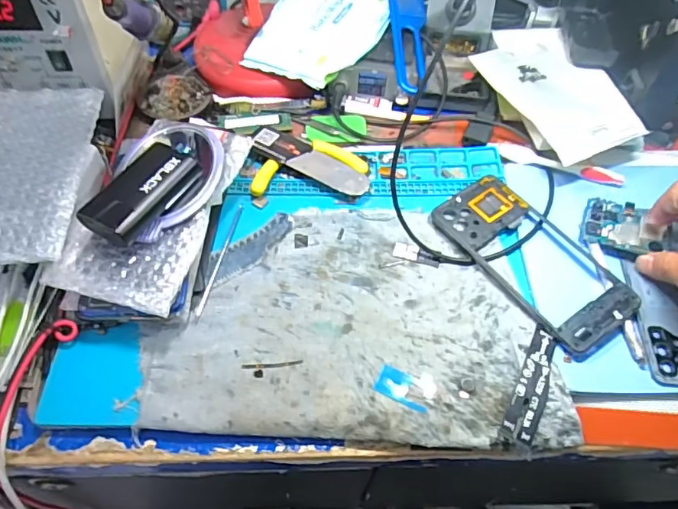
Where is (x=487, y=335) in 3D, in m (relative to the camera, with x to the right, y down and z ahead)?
(0.108, 0.059, 0.373)

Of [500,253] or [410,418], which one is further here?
[500,253]

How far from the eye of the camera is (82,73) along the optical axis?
0.442 meters

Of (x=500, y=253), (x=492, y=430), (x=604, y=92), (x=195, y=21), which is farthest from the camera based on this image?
(x=195, y=21)

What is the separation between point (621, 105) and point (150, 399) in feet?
1.554

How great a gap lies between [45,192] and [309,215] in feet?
0.656

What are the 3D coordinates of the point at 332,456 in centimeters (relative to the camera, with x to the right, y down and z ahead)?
(-0.5, 13.3, 33.7)

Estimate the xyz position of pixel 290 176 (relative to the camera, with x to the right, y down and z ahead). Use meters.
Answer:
(-0.043, -0.070, 0.455)

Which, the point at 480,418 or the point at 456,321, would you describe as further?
the point at 456,321

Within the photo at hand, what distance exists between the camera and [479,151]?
469 mm

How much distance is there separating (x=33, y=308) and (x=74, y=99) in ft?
0.606

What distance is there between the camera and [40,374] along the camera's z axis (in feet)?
1.160

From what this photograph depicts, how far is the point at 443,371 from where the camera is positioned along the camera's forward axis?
0.357 m

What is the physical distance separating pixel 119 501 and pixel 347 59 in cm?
51.2

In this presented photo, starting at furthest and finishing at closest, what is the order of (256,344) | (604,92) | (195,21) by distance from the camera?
(195,21), (604,92), (256,344)

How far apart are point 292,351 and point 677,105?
41.8 cm

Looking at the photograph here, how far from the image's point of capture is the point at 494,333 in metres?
0.373

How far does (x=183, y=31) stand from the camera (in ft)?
1.856

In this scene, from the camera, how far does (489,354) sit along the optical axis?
36.2 cm

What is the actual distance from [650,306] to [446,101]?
0.256 metres

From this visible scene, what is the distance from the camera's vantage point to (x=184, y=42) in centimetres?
55.3

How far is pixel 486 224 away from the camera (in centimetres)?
41.6

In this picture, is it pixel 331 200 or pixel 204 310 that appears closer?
pixel 204 310
